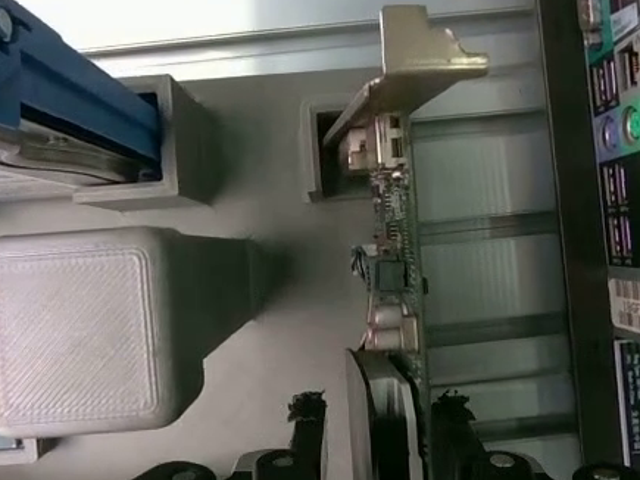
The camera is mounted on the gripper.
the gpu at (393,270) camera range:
150 mm.
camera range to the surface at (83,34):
229 mm.
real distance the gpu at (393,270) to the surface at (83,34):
162 mm.
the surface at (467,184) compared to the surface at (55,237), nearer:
The surface at (55,237).
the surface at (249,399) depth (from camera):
220 mm.
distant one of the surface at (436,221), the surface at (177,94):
The surface at (436,221).
